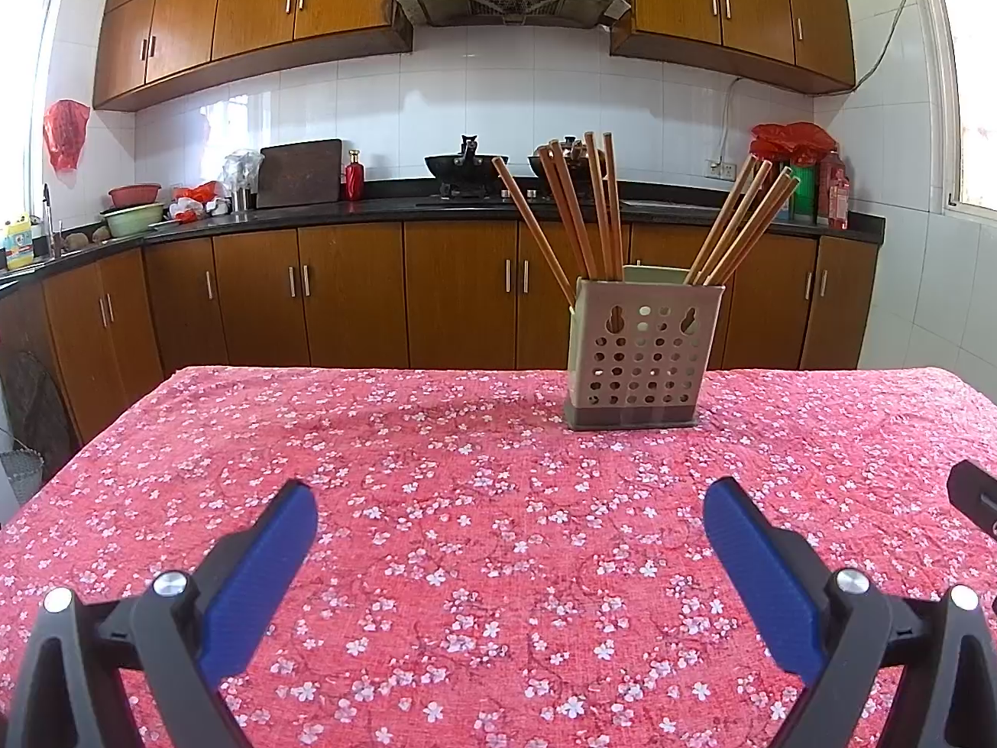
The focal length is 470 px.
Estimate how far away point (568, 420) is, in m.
0.450
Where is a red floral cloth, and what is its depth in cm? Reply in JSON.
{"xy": [513, 633], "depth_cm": 22.2}
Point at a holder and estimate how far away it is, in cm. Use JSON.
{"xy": [644, 330], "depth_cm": 40.2}
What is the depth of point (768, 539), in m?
0.083
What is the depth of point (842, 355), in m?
1.712
